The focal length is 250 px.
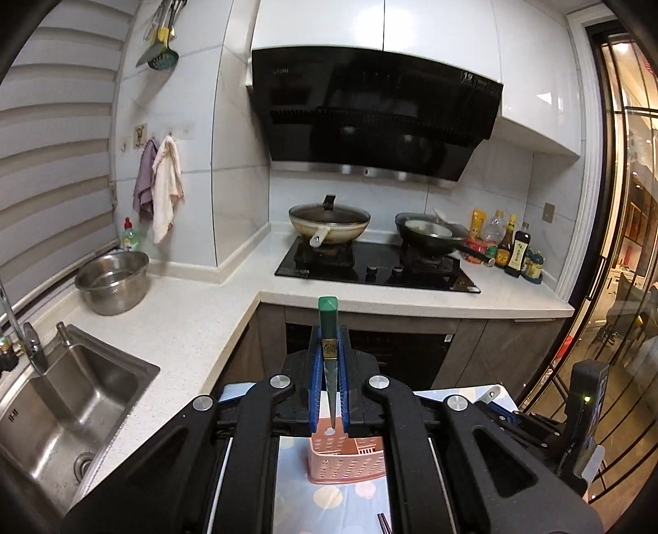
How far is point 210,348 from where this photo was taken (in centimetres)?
49.8

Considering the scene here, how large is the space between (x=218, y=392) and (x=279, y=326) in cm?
36.7

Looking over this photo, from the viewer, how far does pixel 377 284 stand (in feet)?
2.752

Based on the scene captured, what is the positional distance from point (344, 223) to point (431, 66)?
654 mm

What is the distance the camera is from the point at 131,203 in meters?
0.670

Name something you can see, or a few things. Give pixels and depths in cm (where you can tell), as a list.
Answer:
- white counter (185, 321): 56.9 cm
- steel sink (70, 411)
- pink utensil basket (348, 460): 25.6 cm
- steel bowl (113, 281)

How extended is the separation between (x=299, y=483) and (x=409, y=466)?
0.407m

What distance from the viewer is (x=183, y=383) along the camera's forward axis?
0.395m

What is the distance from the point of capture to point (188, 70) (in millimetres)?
493

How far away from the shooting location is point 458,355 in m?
0.836

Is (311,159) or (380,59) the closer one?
(380,59)

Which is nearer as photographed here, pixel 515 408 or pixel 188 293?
pixel 515 408

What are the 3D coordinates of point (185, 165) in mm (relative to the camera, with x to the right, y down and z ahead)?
(-426, -298, 617)

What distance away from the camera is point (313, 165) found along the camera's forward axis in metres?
1.097

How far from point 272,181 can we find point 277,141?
0.244 meters

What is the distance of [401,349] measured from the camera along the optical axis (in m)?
0.834

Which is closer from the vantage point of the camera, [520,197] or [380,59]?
[380,59]

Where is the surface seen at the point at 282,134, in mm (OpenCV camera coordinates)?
(-201, -561, 958)
